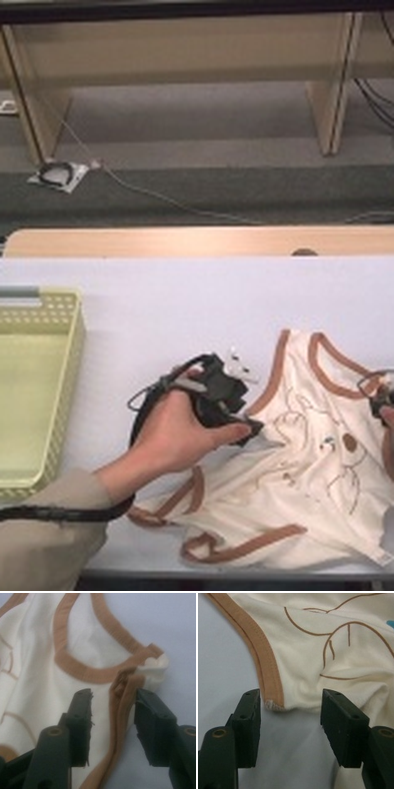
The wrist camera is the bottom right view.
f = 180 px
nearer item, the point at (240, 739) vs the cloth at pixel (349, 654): point at (240, 739)
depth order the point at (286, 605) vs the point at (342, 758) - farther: point at (286, 605)
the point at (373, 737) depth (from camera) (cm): 7
